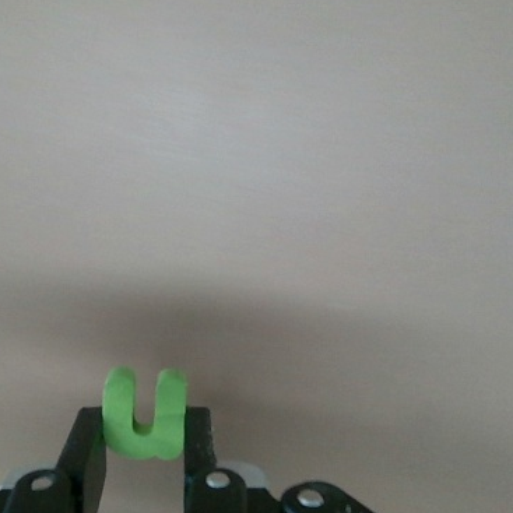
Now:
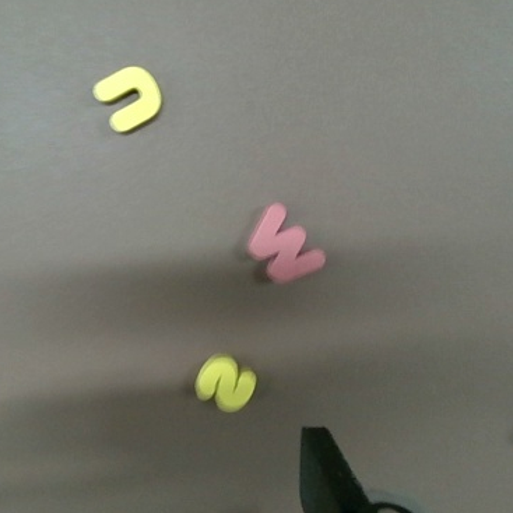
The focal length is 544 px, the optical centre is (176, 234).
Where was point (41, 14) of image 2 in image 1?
out of view
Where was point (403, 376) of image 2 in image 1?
out of view
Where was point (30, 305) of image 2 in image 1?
[445, 481]
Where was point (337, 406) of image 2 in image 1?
out of view
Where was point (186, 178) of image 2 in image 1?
out of view
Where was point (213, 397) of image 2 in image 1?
out of view
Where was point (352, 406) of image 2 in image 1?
out of view
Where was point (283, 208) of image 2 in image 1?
out of view
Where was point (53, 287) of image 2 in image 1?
[471, 473]
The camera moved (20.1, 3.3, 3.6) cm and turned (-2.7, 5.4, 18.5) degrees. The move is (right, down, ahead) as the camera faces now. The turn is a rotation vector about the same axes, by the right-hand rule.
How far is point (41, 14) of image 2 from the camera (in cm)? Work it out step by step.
In image 1: out of view, so can't triangulate
Depth: about 23.1 cm
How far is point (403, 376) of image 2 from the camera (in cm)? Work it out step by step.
In image 1: out of view, so can't triangulate
Depth: about 25.7 cm
